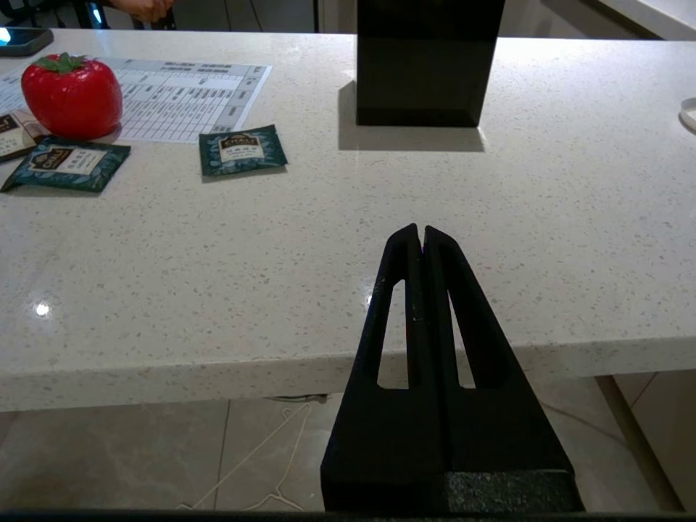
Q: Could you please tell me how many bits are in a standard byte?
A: Eight bits
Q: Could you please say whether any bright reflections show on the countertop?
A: Yes, a small bright spot at left
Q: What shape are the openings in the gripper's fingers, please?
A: Long and narrow, tapering upward
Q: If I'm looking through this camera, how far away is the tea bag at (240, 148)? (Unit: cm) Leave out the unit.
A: 43.2
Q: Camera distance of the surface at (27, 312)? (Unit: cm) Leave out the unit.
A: 30.1
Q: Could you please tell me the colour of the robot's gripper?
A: The gripper is black.
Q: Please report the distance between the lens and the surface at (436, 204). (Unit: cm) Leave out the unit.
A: 38.5
